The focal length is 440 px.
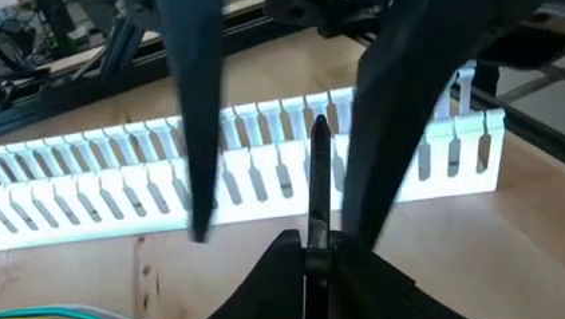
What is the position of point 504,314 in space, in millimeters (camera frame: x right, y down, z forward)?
(88, 62, 171)

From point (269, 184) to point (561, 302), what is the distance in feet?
0.454

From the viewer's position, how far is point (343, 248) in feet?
0.298

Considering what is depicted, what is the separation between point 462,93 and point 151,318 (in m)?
0.207

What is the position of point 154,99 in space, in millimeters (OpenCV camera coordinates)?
(-120, -55, 406)

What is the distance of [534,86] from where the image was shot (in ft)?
6.051

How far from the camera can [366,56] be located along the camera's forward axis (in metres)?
0.134

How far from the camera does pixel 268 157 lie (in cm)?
21.8

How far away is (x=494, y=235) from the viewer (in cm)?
20.3

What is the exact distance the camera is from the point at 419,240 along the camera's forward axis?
0.209 m

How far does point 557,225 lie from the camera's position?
7.88 inches

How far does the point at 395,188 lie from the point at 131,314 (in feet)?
0.524

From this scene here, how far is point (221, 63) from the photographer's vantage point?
0.100 m

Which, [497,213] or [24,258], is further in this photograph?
[24,258]

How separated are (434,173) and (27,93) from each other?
1.311ft

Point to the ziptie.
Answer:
(316,178)

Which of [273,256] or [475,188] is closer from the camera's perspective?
[273,256]

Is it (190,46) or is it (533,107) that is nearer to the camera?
(190,46)
